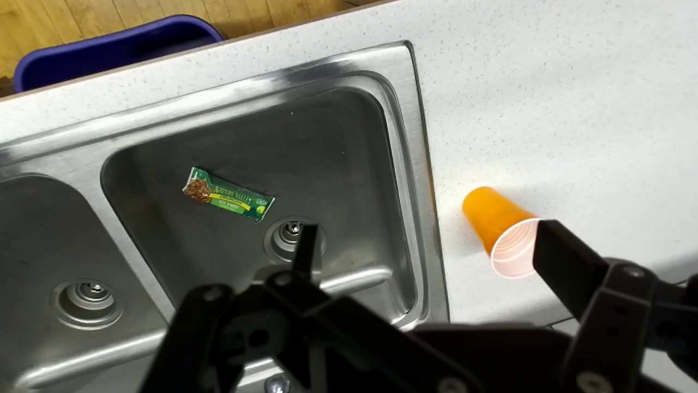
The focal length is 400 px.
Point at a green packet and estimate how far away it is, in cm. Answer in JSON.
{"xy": [232, 195], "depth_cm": 64.5}
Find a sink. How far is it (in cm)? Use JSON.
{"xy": [416, 180], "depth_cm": 55.4}
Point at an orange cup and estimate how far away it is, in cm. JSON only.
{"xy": [491, 218], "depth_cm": 52.9}
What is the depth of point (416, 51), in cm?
47.2
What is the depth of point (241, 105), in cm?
46.7
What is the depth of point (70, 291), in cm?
70.4
